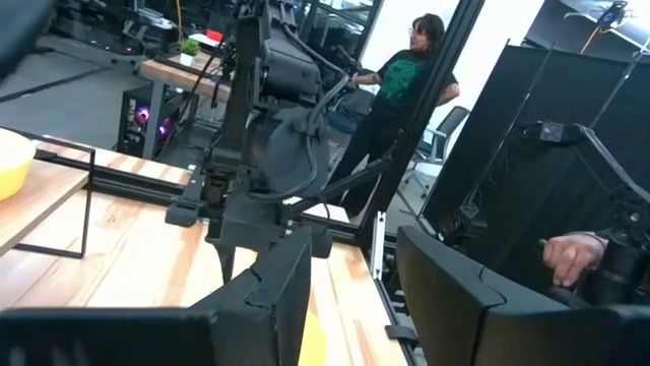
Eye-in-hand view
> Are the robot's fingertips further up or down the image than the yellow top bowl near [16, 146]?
In the image, the robot's fingertips appear further down.
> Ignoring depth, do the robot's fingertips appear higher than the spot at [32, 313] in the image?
Yes.
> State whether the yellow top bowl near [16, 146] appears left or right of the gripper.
That's left.
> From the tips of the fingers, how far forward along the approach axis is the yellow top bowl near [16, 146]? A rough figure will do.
Approx. 25 cm.
